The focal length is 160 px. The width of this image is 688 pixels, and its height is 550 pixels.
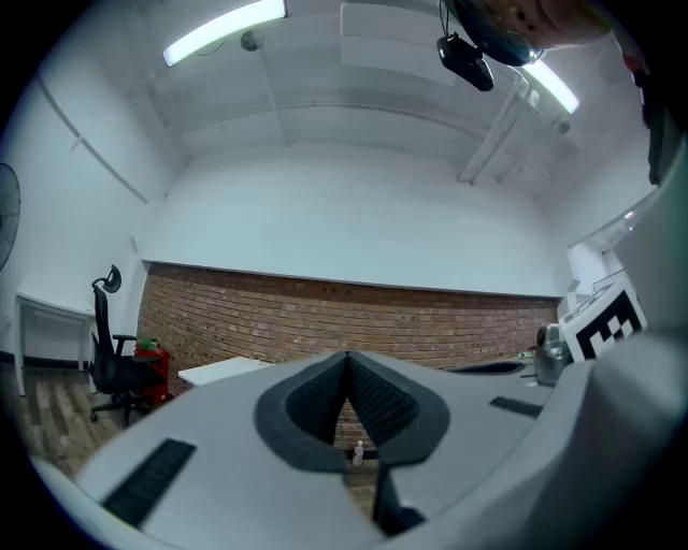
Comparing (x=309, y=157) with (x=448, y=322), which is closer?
(x=448, y=322)

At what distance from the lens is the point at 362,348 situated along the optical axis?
1114 mm

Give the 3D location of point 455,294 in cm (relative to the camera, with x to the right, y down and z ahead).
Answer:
(95.8, 18.7, 124.3)

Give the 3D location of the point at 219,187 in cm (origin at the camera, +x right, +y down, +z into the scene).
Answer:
(-139.8, -96.6, 143.1)

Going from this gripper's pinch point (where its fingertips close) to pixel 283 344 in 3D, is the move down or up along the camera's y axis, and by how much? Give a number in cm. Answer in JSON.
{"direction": "down", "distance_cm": 47.6}

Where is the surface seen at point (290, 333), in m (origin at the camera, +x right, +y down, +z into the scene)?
(-0.401, 0.451, 1.138)

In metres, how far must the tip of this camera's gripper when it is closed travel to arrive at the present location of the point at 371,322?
1.127

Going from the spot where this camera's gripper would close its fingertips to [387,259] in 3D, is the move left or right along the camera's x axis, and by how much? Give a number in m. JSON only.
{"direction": "right", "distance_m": 0.312}

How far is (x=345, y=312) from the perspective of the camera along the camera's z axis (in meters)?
1.198

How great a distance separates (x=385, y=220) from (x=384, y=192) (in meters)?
0.327

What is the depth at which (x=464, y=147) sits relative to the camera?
1.353 metres

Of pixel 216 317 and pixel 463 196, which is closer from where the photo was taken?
pixel 216 317

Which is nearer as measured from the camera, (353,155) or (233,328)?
(233,328)

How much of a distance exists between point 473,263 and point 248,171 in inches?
96.78

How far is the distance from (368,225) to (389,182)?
58.8 centimetres

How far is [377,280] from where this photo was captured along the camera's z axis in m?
1.132

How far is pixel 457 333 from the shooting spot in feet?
3.755

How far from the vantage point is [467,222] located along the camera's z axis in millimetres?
1328

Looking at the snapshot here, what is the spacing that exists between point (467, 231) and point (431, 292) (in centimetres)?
70.7

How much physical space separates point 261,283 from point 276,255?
0.287m

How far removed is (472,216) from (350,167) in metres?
1.349

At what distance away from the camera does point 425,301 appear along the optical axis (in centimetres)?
122.8

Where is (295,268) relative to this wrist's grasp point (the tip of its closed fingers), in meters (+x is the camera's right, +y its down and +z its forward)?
(-0.368, -0.092, 1.041)

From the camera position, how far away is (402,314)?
1.196m

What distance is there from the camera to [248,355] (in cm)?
107.3
